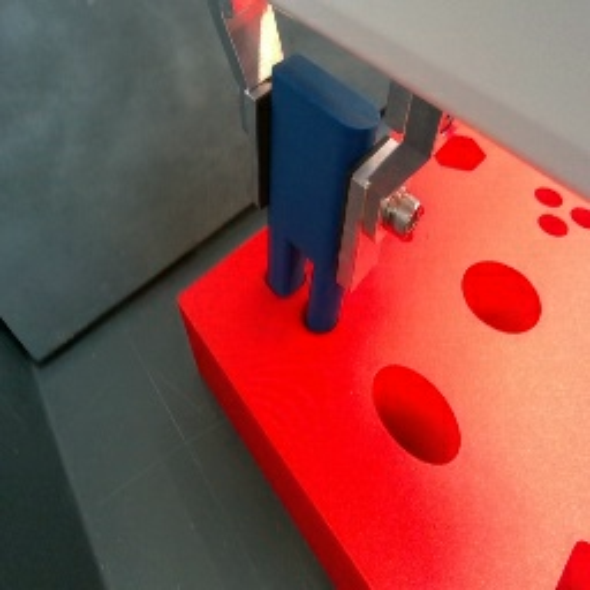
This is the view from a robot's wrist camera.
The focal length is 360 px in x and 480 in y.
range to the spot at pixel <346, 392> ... 0.148 meters
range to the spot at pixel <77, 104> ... 0.228 meters
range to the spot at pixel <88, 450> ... 0.192 meters
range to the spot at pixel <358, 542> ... 0.119 meters
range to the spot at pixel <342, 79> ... 0.326 meters
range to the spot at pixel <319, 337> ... 0.163 meters
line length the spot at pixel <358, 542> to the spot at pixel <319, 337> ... 0.065 meters
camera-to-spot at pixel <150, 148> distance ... 0.249 meters
